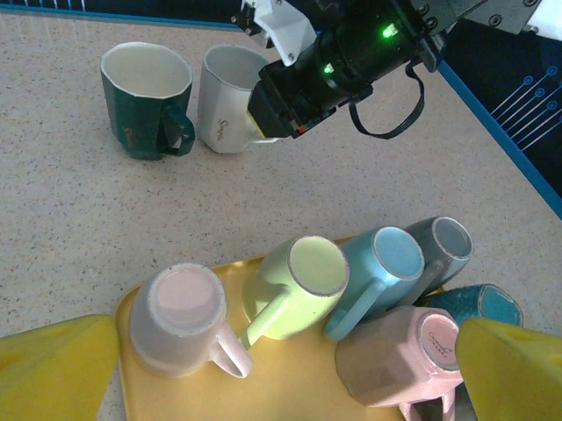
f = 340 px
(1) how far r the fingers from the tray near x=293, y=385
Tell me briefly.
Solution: Distance from the fingertips to the tray: 26.8 centimetres.
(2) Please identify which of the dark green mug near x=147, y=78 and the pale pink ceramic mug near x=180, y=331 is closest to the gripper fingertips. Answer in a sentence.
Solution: Of the pale pink ceramic mug near x=180, y=331 and the dark green mug near x=147, y=78, the fingertips are closer to the pale pink ceramic mug.
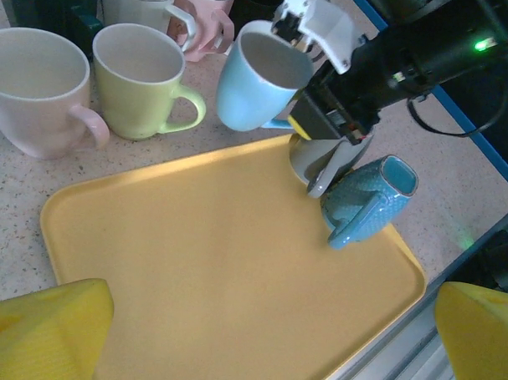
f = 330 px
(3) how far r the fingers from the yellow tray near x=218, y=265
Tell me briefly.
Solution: Distance from the fingertips to the yellow tray: 25.3 centimetres.
